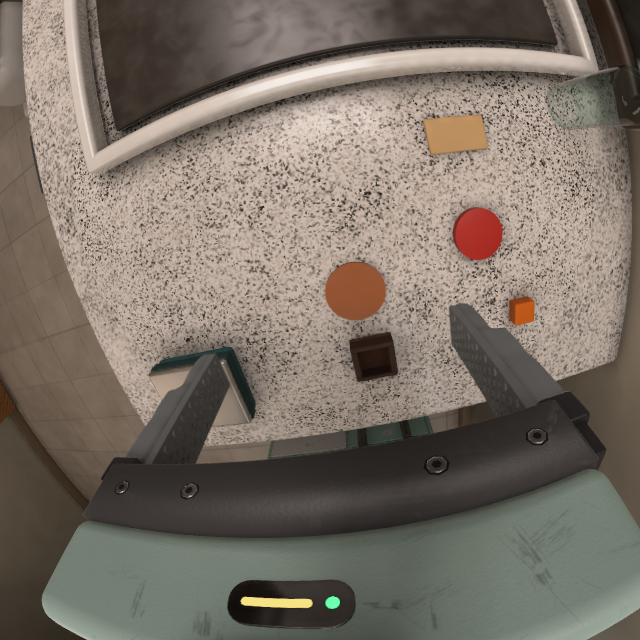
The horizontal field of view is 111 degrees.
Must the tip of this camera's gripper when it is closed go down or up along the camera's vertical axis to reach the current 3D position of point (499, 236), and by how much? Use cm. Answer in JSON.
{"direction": "up", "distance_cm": 10.8}

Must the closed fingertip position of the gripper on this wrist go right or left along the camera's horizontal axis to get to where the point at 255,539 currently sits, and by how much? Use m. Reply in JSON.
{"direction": "left", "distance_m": 0.017}

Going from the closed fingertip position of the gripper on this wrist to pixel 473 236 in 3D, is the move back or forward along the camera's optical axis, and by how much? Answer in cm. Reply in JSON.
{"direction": "forward", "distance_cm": 17.8}

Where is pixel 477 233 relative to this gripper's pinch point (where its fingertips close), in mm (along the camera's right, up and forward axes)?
(168, 109, 176)

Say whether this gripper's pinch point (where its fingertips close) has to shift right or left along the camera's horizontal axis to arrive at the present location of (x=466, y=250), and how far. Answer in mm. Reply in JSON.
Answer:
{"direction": "right", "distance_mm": 157}

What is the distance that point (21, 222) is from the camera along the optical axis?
119.9 cm

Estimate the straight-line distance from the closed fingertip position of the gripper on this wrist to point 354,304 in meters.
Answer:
0.231

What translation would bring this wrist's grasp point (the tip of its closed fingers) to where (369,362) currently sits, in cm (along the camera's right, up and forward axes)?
(5.6, -4.0, 25.8)

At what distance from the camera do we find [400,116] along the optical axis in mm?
293

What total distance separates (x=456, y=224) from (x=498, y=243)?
57 mm

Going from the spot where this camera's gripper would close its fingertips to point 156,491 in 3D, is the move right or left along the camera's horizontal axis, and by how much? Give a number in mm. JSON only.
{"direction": "left", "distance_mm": 43}

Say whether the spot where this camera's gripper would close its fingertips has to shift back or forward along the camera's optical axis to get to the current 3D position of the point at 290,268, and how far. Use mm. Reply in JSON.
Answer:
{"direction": "forward", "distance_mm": 216}

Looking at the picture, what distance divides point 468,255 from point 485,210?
0.055 meters

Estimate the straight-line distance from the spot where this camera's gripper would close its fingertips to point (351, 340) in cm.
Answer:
24.9

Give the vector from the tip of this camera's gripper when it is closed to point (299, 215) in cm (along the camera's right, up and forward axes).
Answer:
(-2.8, 12.6, 19.1)

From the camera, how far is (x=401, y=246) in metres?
0.352

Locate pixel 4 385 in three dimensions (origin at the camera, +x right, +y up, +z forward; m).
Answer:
(-2.473, -0.513, 1.710)

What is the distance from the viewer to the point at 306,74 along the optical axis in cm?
24.8

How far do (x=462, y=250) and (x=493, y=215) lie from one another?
0.055 metres

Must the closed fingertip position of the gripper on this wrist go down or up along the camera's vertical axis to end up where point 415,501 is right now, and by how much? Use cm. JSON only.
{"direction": "down", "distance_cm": 1.7}
